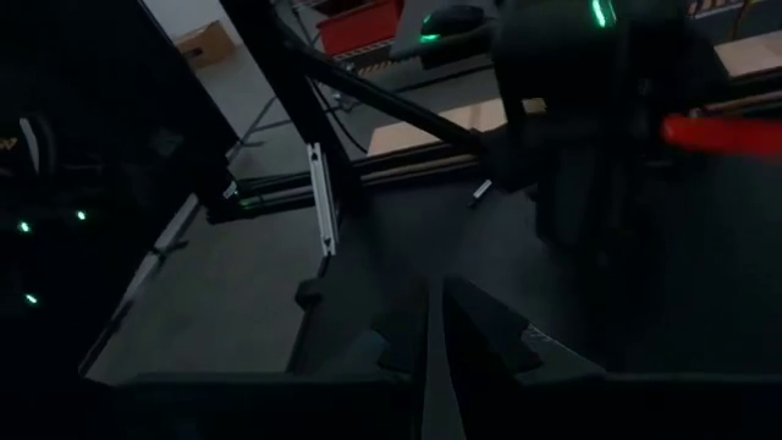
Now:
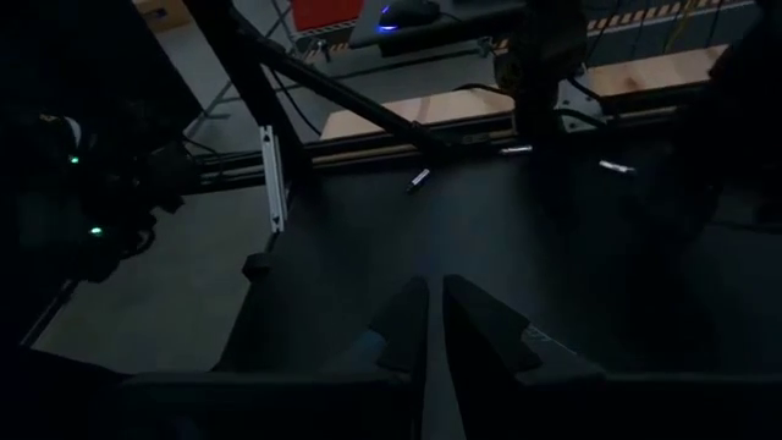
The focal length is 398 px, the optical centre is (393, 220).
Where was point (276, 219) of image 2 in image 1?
[327, 241]
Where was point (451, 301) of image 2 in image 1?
on the gripper
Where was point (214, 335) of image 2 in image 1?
[258, 362]
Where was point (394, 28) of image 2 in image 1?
[436, 37]
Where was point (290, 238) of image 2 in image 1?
[341, 260]
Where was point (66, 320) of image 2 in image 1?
[116, 350]
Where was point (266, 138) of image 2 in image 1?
[314, 156]
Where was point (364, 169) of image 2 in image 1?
[418, 183]
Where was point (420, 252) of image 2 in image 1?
[494, 272]
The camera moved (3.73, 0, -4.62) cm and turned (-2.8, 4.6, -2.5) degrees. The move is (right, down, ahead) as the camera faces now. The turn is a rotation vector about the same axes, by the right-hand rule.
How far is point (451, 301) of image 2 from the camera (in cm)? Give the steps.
Same point in image 1: it moves with the camera, so can't triangulate
Depth by eye: about 9.5 cm
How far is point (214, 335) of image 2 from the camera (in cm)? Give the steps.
Same point in image 1: (258, 362)
Lens distortion: small
Corrected for the turn = (258, 362) rotated by (2.8, -4.6, 2.5) degrees = (218, 338)
Disparity in x = 218 - 214 = 4 px, too small to triangulate
Depth by eye: about 154.2 cm
